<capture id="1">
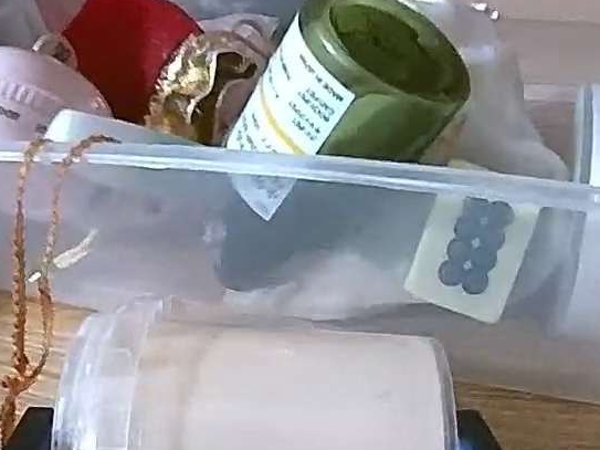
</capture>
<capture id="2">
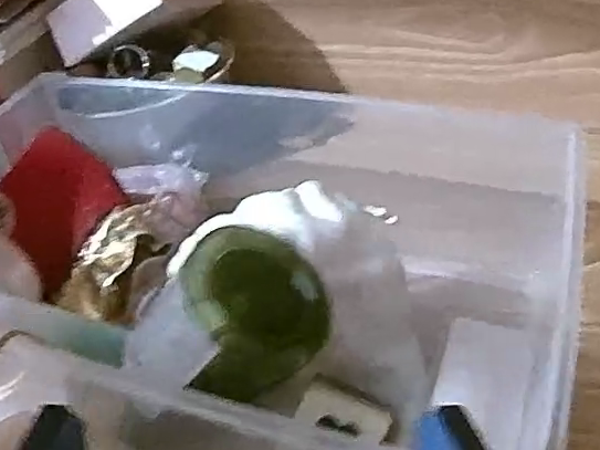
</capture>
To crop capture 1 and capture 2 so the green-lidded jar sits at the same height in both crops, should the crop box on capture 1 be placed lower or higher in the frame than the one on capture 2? higher
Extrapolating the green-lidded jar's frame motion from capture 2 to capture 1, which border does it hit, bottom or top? top
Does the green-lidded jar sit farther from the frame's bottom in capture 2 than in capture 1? no
